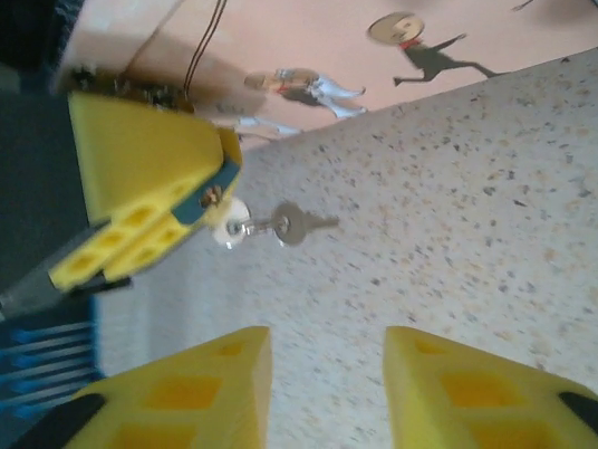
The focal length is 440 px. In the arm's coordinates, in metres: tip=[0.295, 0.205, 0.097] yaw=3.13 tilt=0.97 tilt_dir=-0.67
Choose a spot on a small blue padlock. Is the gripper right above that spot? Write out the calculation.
Small blue padlock: pixel (200, 203)
Where the gripper would land: (518, 296)
Offset right in the image ≈ -0.053 m
Offset up in the image ≈ 0.032 m
Image right, in the arm's axes = (cos(yaw), sin(yaw)) = (cos(3.13), sin(3.13)) = (-1.000, 0.012)
Image up, in the arm's axes = (-sin(yaw), cos(yaw)) = (-0.012, -1.000)
Move = offset right × image right + offset up × image up = -0.053 × (-1.000, 0.012) + 0.032 × (-0.012, -1.000) = (0.053, -0.033) m
Goal = tip + move = (0.295, 0.205) + (0.053, -0.033) = (0.348, 0.172) m
Distance to move = √(0.053² + (-0.033)²) = 0.062 m
Lined up (within 0.02 m)? 0.062 ≥ 0.02, so no
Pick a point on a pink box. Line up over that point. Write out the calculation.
Pink box: pixel (341, 2)
Where the gripper would land: (518, 296)
Offset right in the image ≈ 0.012 m (measured parallel to the ground, though from here the point appears left of the landing spot)
Offset up in the image ≈ 0.070 m
Image right, in the arm's axes = (cos(yaw), sin(yaw)) = (cos(3.13), sin(3.13)) = (-1.000, 0.012)
Image up, in the arm's axes = (-sin(yaw), cos(yaw)) = (-0.012, -1.000)
Move = offset right × image right + offset up × image up = 0.012 × (-1.000, 0.012) + 0.070 × (-0.012, -1.000) = (-0.013, -0.070) m
Goal = tip + move = (0.295, 0.205) + (-0.013, -0.070) = (0.282, 0.135) m
Distance to move = √((-0.013)² + (-0.070)²) = 0.071 m
Lined up before the move (within 0.02 m)? 0.071 ≥ 0.02, so no
